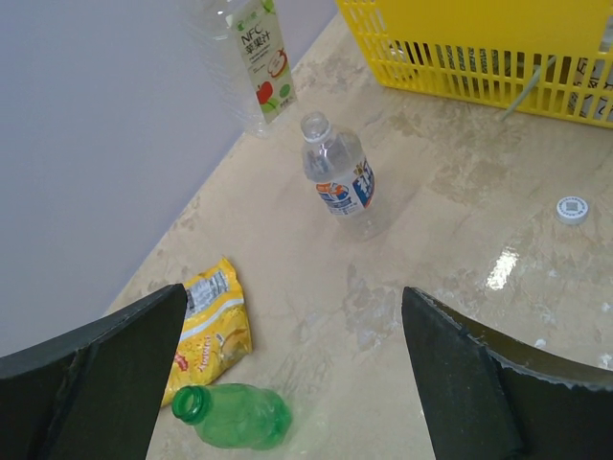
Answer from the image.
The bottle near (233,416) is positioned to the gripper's left.
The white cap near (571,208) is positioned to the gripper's right.
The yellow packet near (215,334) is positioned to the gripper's left.
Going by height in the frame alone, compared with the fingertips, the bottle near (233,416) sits lower.
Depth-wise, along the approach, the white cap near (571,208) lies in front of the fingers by 8 in.
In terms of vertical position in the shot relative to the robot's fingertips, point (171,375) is further down.
